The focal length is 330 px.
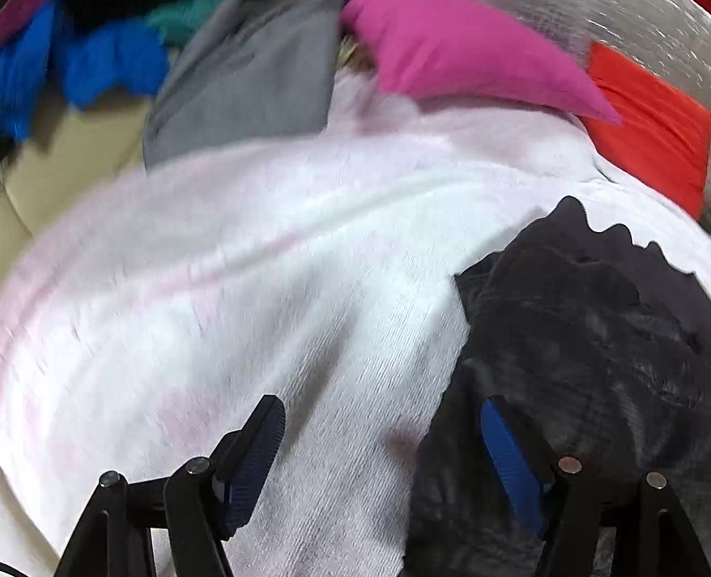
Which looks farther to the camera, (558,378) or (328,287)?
(328,287)

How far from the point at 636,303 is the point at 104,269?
1.412ft

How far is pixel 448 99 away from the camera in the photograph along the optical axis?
0.40 metres

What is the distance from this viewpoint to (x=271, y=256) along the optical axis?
234 millimetres

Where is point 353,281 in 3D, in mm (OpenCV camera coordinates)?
(-1, -5, 222)

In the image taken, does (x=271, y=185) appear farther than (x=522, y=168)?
No

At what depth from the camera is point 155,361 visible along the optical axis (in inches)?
7.00

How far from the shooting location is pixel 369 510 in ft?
0.44

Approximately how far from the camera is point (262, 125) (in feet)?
1.23

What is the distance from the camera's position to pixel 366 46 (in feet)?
1.20

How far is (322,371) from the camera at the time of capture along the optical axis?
179 millimetres

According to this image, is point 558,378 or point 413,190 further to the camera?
point 413,190

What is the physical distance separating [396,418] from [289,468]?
6.3 cm

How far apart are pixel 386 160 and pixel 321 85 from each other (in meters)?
0.17

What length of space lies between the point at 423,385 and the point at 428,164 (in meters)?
0.25

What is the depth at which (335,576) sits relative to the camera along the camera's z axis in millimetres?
112

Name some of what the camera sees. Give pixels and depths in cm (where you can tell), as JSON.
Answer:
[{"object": "grey cloth", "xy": [253, 88], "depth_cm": 36.6}, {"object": "folded red cloth", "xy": [653, 125]}, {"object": "folded black garment", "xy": [610, 375]}, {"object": "magenta cloth", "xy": [461, 50], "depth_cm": 28.5}]

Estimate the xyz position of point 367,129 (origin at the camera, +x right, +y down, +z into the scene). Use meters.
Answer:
(0.014, -0.224, 0.419)
